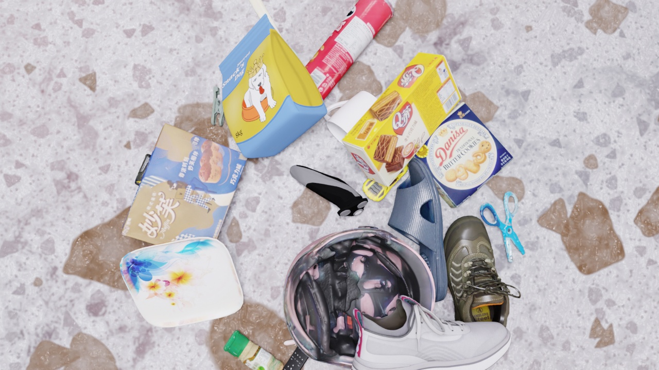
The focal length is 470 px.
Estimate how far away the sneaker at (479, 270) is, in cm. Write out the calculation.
Opposite edges: (467, 215), (490, 321)
True size parallel to the image plane ≈ 18.9 cm
Size in pixels = √((490 - 467)² + (321 - 215)²) = 108 px
Depth = focal length · true size / size in pixels = 470 · 18.9 / 108 = 82.2 cm
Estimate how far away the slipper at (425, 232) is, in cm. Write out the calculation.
Opposite edges: (424, 163), (436, 301)
True size parallel to the image plane ≈ 25.2 cm
Size in pixels = √((436 - 424)² + (301 - 163)²) = 139 px
Depth = focal length · true size / size in pixels = 470 · 25.2 / 139 = 85.2 cm
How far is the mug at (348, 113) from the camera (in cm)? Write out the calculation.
Opposite edges: (368, 92), (332, 135)
True size parallel to the image plane ≈ 10.6 cm
Size in pixels = √((368 - 332)² + (135 - 92)²) = 56 px
Depth = focal length · true size / size in pixels = 470 · 10.6 / 56 = 89.0 cm
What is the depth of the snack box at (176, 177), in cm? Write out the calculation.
Opposite edges: (194, 134), (151, 244)
True size parallel to the image plane ≈ 21.1 cm
Size in pixels = √((194 - 151)² + (244 - 134)²) = 118 px
Depth = focal length · true size / size in pixels = 470 · 21.1 / 118 = 84.0 cm
